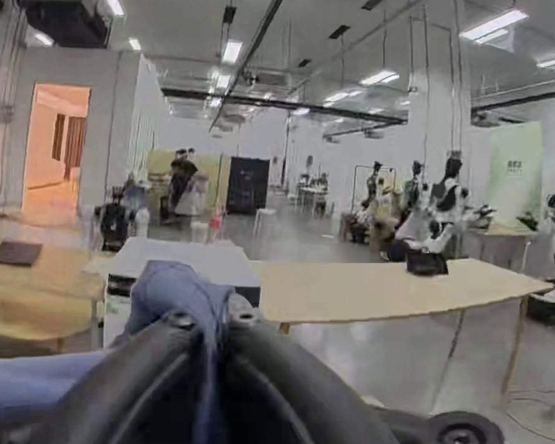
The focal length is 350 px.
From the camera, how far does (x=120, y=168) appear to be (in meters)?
5.640

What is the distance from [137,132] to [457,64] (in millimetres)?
6292

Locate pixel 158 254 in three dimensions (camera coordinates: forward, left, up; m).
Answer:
(1.512, 0.518, -0.157)

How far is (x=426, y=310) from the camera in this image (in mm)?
1491

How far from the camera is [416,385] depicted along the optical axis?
2132mm

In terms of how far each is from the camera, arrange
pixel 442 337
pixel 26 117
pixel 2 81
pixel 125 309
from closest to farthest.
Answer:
pixel 125 309 → pixel 442 337 → pixel 2 81 → pixel 26 117

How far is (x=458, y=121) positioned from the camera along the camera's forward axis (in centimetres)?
601.5

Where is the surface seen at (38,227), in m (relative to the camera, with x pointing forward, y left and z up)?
(4.165, 3.266, -0.226)

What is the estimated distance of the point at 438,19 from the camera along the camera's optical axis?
571.9 centimetres

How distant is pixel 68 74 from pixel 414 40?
21.758 feet

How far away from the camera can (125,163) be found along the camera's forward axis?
565.4 centimetres

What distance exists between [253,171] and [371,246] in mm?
2997

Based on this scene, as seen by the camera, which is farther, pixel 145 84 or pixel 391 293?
pixel 145 84

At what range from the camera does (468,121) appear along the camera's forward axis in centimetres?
600.0

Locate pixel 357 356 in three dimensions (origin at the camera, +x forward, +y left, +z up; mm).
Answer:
(2577, -619, -1026)

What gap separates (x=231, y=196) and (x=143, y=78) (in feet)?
9.959

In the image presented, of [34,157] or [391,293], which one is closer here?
[391,293]

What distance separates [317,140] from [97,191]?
4858 millimetres

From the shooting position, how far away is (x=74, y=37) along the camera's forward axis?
454.6cm

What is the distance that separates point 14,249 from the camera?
1386 millimetres

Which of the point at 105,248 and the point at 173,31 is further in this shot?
the point at 173,31

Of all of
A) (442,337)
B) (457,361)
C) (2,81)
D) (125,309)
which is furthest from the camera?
(2,81)

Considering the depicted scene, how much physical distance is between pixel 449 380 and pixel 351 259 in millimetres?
3426
